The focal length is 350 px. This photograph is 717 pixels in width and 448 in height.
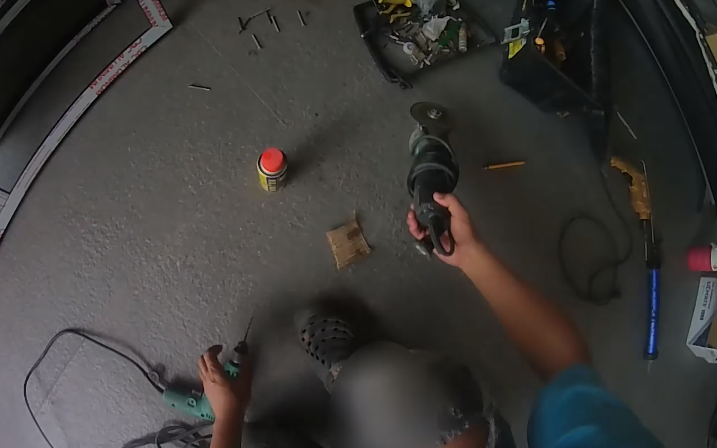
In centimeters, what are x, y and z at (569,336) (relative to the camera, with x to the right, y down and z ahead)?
(26.1, 13.5, 35.3)

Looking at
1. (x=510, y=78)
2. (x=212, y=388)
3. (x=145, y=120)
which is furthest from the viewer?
(x=510, y=78)

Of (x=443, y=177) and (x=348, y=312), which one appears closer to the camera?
(x=443, y=177)

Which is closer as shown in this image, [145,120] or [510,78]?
[145,120]

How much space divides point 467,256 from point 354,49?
21.92 inches

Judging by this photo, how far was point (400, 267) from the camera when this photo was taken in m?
0.735

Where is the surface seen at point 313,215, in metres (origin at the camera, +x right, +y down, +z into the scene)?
(-0.090, -0.018, 0.694)

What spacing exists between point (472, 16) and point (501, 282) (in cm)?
82.4

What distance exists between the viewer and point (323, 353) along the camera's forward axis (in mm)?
613

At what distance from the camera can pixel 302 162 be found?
701 millimetres

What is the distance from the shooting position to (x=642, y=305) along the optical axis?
916 mm

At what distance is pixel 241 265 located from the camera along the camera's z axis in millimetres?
656

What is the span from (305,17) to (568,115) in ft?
2.630

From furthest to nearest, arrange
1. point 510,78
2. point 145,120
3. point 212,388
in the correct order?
point 510,78, point 145,120, point 212,388

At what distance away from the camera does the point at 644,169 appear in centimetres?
95.9

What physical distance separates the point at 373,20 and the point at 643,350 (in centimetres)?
146.5

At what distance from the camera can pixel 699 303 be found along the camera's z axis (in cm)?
107.8

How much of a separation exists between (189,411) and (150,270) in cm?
30.0

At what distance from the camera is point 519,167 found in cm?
82.1

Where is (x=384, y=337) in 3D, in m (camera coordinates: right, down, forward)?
(0.054, 0.243, 0.712)

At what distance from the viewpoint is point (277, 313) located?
0.663m

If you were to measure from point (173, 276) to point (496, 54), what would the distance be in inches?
39.11
